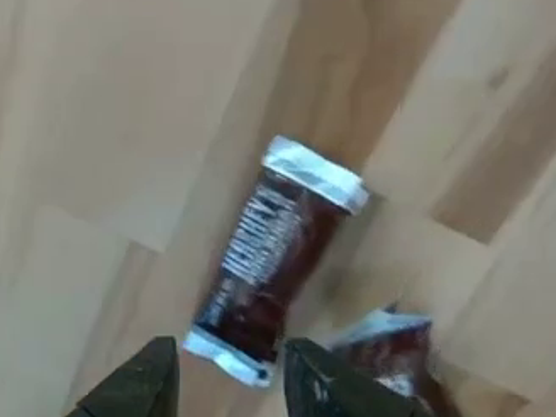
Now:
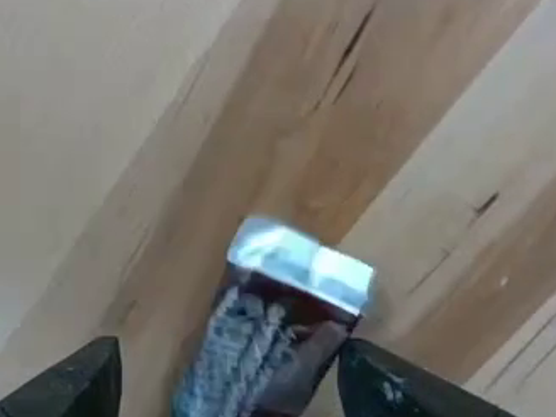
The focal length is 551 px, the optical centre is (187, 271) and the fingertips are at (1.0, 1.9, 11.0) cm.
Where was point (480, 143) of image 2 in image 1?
[485, 34]
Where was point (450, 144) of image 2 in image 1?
[461, 40]
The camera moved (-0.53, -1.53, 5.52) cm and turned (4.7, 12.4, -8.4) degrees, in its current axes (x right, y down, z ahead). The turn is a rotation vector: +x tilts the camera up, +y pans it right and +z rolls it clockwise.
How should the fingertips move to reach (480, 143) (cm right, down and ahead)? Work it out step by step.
Match in image 1: (485, 34)
Lens distortion: small
With the camera's turn undone = (485, 34) rotated by (-4.7, -12.4, 8.4) degrees = (364, 136)
Shift in x = 364 − 480 = -116 px
Pixels from centre = 364 − 187 = 177 px
Depth = (focal length × move right − pixels from centre × move ahead) ÷ shift = (551 × (-0.53) − 177 × 5.52) ÷ (-116) = (-292.03 − 977.04) ÷ (-116) = -1269.07 ÷ (-116) = 10.9 cm
Right of the camera = (x − centre x) × depth ÷ focal length = (480 − 187) × 10.9 ÷ 551 = 5.8 cm
Down from the camera = (y − centre y) × depth ÷ focal length = (143 − 271) × 10.9 ÷ 551 = -2.5 cm
From the fingertips = (right, down, depth) − fingertips = (5.8, -2.5, 10.9) − (1.0, 1.9, 11.0) = (4.8, -4.4, -0.1) cm
Between the fingers? no
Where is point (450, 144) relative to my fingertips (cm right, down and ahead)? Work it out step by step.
Match in image 1: (461, 40)
Lens distortion: small
With the camera's turn undone = (461, 40) rotated by (-4.7, -12.4, 8.4) degrees = (344, 137)
Shift in x = 344 − 450 = -106 px
Pixels from centre = 344 − 187 = 157 px
Depth = (focal length × move right − pixels from centre × move ahead) ÷ shift = (551 × (-0.53) − 157 × 5.52) ÷ (-106) = (-292.03 − 866.64) ÷ (-106) = -1158.67 ÷ (-106) = 10.9 cm
Right of the camera = (x − centre x) × depth ÷ focal length = (450 − 187) × 10.9 ÷ 551 = 5.2 cm
Down from the camera = (y − centre y) × depth ÷ focal length = (144 − 271) × 10.9 ÷ 551 = -2.5 cm
From the fingertips = (right, down, depth) − fingertips = (5.2, -2.5, 10.9) − (1.0, 1.9, 11.0) = (4.2, -4.4, -0.1) cm
Between the fingers? no
